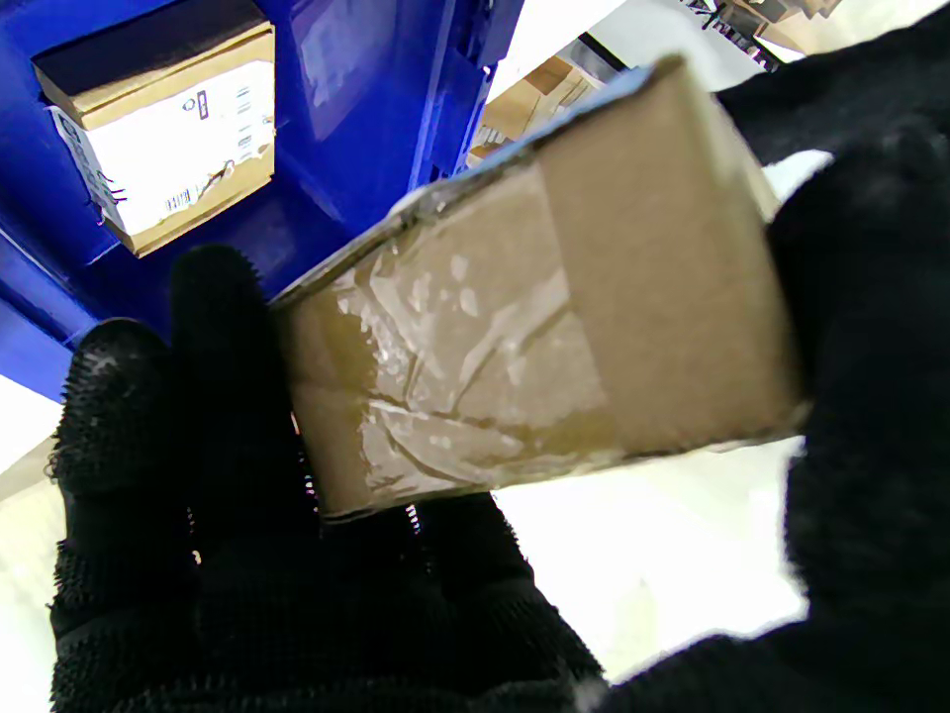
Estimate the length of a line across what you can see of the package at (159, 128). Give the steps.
Real size ≈ 11.0 cm
Edges: (74, 161), (273, 84)
Apparent size = sqrt((273 - 74)^2 + (161 - 84)^2) = 213 px
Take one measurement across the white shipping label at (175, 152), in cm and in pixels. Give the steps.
Real size ≈ 10.8 cm
Edges: (82, 174), (274, 129)
Apparent size = sqrt((274 - 82)^2 + (174 - 129)^2) = 197 px
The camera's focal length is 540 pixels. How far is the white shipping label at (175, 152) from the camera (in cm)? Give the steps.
Distance = focal length * real size / apparent size = 540 * 10.8 / 197 = 29.6 cm
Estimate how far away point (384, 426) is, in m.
0.098
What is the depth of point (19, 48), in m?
0.220
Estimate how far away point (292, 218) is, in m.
0.370
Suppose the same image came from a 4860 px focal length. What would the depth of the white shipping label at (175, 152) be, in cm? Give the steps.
Distance = focal length * real size / apparent size = 4860 * 10.8 / 197 = 266.4 cm
